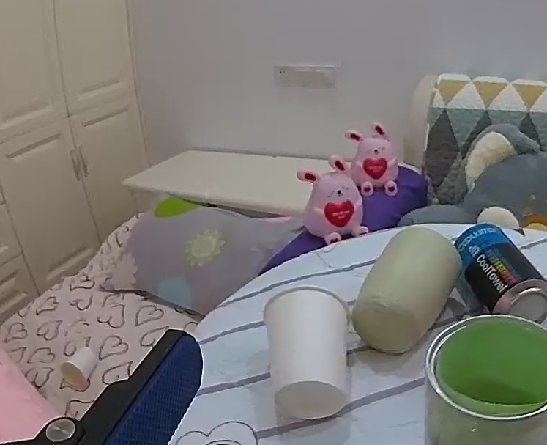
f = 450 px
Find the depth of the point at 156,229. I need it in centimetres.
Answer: 134.7 centimetres
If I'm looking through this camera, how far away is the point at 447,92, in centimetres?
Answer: 110.6 centimetres
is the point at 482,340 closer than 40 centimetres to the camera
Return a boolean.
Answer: true
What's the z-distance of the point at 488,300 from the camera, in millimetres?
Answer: 351 millimetres
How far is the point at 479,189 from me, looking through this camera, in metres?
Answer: 0.943 metres
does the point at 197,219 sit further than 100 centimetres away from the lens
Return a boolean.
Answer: true
